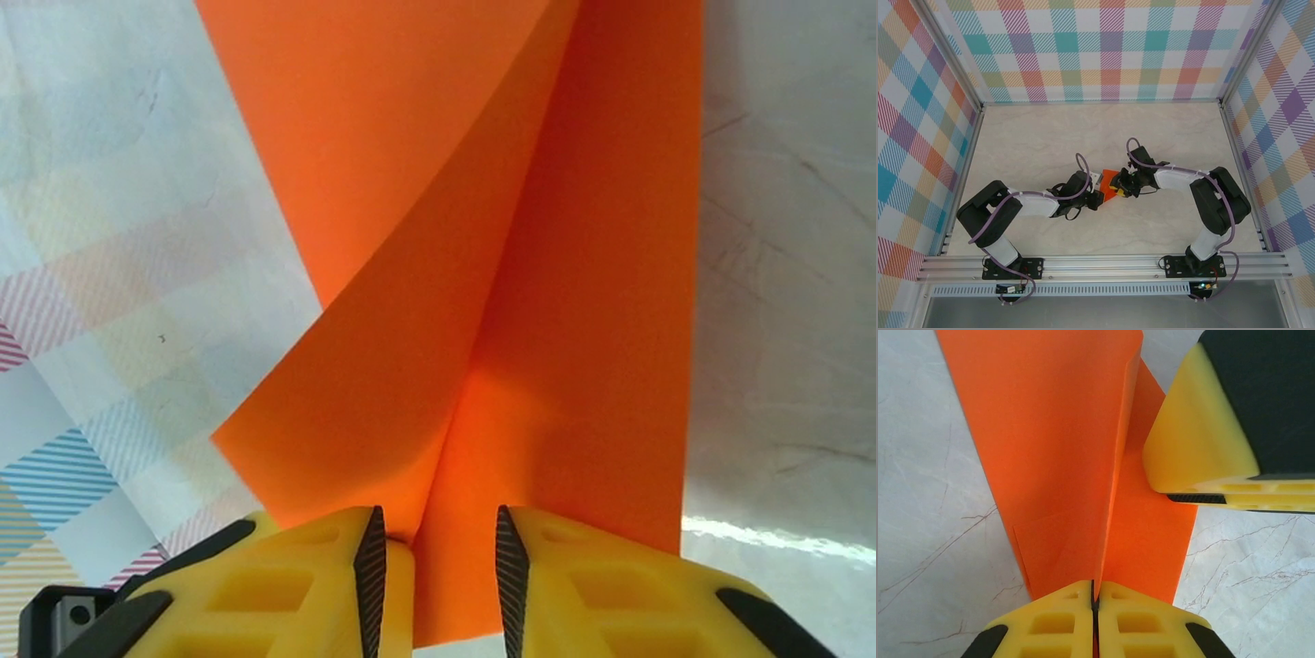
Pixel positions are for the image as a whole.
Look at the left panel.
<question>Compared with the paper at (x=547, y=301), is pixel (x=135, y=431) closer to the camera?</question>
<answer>nope</answer>
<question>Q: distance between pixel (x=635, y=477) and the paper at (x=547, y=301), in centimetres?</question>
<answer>approximately 3.0 centimetres</answer>
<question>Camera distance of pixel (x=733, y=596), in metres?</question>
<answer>approximately 0.061 metres</answer>
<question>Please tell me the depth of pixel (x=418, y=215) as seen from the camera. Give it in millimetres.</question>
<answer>approximately 83 millimetres</answer>
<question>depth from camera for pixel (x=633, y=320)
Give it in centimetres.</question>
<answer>approximately 7.4 centimetres</answer>
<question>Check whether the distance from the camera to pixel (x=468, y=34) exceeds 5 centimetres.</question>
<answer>yep</answer>
